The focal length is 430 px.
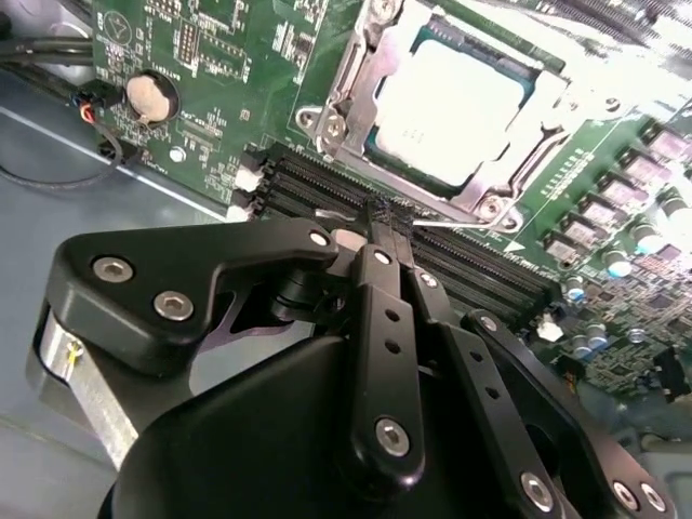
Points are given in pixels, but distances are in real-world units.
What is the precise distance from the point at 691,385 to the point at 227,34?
0.777 ft

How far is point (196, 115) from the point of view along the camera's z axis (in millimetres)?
187

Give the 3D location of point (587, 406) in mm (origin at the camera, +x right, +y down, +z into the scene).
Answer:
(123, 75, 214)

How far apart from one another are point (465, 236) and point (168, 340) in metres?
0.147

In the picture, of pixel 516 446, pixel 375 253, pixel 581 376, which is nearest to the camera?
pixel 516 446

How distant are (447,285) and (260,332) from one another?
121mm

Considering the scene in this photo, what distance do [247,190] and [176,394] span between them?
127mm

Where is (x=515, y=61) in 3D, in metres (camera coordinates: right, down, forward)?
(0.055, -0.063, 0.137)

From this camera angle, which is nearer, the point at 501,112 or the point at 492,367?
the point at 492,367

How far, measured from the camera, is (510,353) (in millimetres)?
108

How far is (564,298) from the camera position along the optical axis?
0.608 ft

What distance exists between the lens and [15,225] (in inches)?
6.60

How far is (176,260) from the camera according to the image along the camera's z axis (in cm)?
8.1

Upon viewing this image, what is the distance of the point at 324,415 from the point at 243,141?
5.78 inches

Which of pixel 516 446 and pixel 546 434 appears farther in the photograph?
pixel 546 434

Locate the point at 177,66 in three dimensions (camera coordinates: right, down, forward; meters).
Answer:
(-0.068, -0.078, 0.175)

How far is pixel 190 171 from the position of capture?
8.13 inches

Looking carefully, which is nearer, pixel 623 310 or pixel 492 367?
pixel 492 367

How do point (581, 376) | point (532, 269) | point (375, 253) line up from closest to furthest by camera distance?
point (375, 253) < point (532, 269) < point (581, 376)

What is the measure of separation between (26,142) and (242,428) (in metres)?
0.205

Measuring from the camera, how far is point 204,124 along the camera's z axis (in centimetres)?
18.9

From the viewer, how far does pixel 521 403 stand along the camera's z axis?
0.100 m

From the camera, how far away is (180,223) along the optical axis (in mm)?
200
